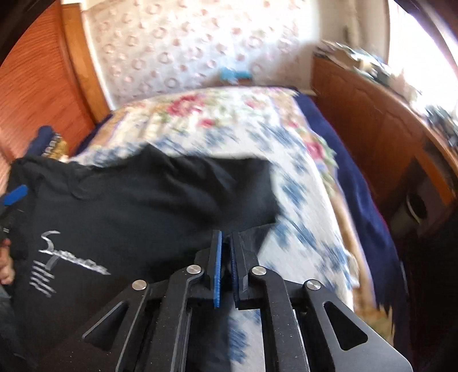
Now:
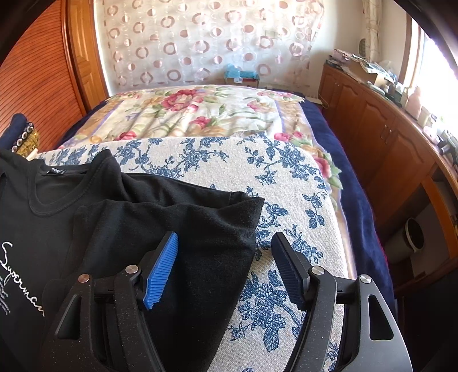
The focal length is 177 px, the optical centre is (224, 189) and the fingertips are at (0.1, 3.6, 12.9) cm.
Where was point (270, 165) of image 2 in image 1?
[269, 143]
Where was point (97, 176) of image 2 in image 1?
[143, 162]
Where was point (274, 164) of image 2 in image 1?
[271, 142]
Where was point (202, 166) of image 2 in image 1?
[223, 147]
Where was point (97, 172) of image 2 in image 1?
[141, 159]
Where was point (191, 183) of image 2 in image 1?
[219, 158]
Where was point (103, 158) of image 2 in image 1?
[144, 148]
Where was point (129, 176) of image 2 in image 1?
[173, 158]
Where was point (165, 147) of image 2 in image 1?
[191, 137]
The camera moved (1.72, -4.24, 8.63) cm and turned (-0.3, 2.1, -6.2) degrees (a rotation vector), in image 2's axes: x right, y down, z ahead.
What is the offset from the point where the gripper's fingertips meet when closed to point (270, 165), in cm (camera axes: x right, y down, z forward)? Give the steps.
In image 1: (269, 143)
Lens distortion: too large to triangulate
Depth ≈ 17.1 cm
Right of the camera ≈ 4.6 cm
Down from the camera ≈ -2.4 cm
From the fingertips = (right, down, depth) - fingertips = (4.6, -2.4, 17.1) - (0.1, 3.6, 12.9) = (4.5, -6.0, 4.2) cm
Between the fingers? no
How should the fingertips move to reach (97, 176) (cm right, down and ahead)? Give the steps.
In image 1: (143, 162)
Lens distortion: too large to triangulate
Depth ≈ 14.4 cm
Right of the camera ≈ -12.8 cm
Down from the camera ≈ -1.3 cm
From the fingertips = (right, down, depth) - fingertips = (-12.8, -1.3, 14.4) - (0.1, 3.6, 12.9) = (-12.9, -4.9, 1.5) cm
Between the fingers? no
